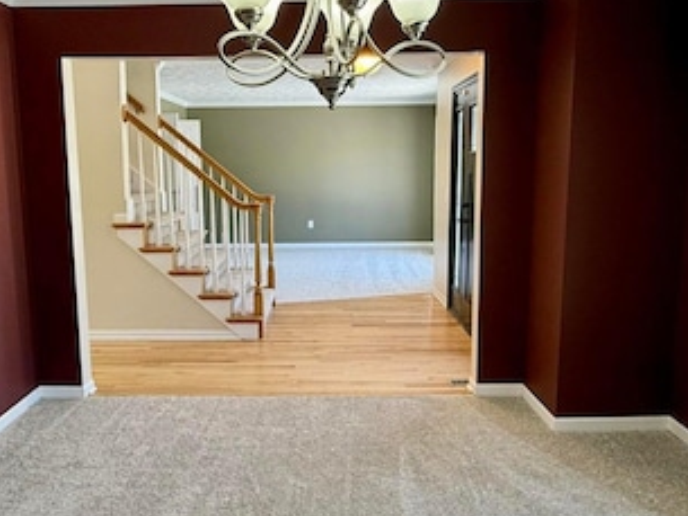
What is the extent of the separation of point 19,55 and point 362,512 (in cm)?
306

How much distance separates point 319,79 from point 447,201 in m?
4.33

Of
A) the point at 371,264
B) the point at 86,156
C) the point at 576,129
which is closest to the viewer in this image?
the point at 576,129

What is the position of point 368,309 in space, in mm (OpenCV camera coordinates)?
(223, 503, 5851)

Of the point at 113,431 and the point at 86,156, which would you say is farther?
the point at 86,156

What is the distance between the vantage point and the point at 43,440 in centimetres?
302

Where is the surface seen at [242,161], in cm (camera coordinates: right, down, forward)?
(-167, -158, 929)

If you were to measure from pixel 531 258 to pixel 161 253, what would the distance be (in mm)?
2980

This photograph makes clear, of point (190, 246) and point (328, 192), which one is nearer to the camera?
point (190, 246)

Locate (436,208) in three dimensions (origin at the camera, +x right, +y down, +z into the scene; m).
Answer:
(1.00, -0.56, 6.53)

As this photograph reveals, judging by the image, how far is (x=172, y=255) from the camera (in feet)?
16.0

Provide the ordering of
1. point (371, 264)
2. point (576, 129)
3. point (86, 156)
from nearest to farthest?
point (576, 129), point (86, 156), point (371, 264)

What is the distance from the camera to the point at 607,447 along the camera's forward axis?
9.91ft

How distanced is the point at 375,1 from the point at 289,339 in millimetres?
3682

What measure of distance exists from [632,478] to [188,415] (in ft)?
7.48

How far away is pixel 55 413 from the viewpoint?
3356mm

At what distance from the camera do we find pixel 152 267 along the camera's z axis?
4.86 m

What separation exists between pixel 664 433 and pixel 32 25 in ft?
13.5

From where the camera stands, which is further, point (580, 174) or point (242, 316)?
point (242, 316)

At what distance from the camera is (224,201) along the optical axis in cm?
509

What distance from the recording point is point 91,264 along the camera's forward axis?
4833mm

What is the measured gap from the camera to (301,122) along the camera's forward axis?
9209 mm

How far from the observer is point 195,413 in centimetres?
339
